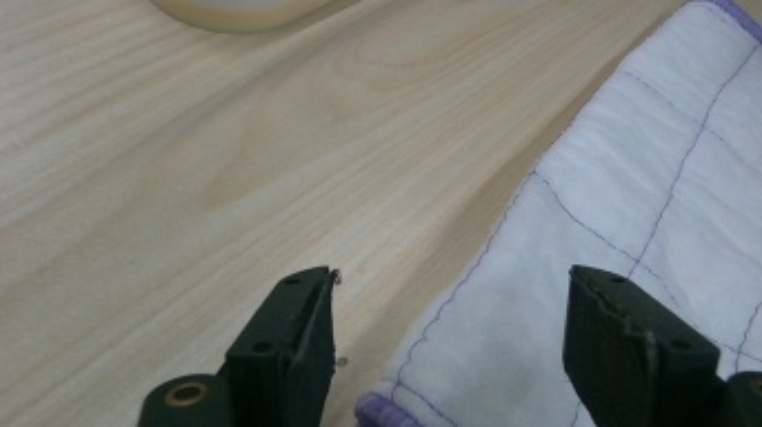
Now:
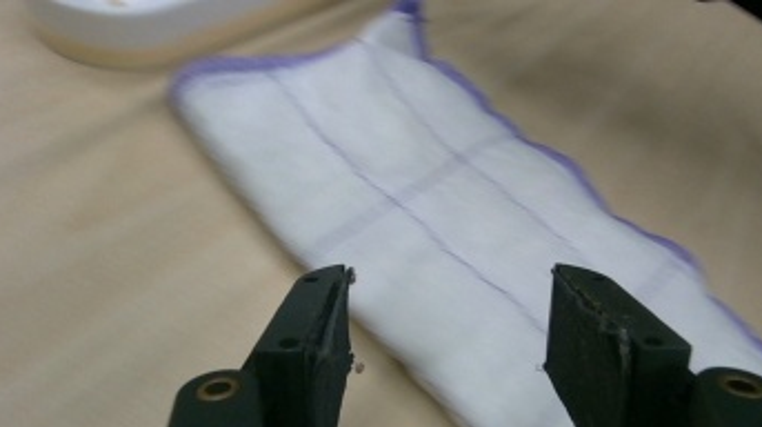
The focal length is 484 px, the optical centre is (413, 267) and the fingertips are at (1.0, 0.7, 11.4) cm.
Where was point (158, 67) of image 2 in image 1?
[274, 27]
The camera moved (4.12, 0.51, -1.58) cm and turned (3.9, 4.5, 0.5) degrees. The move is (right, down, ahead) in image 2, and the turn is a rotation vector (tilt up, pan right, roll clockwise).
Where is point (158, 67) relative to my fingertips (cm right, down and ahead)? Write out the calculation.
Match in image 1: (274, 27)
Lens distortion: small
Without the rotation = (274, 27) rotated by (-3.9, -4.5, -0.5) degrees = (235, 63)
Disparity in x = 235 − 158 = 77 px
Pixels from centre = 235 − 413 = -178 px
Depth = (focal length × move right − pixels from centre × move ahead) / disparity = (484 × 4.12 − (-178) × (-1.58)) / 77 = (1994.08 − 281.24) / 77 = 1712.84 / 77 = 22.2 cm
Right of the camera = (x − centre x) × depth / focal length = (158 − 413) × 22.2 / 484 = -11.7 cm
Down from the camera = (y − centre y) × depth / focal length = (67 − 267) × 22.2 / 484 = -9.2 cm
Offset = (right, down, depth) − fingertips = (-11.7, -9.2, 22.2) − (1.0, 0.7, 11.4) = (-12.7, -9.9, 10.8) cm
Between the fingers? no
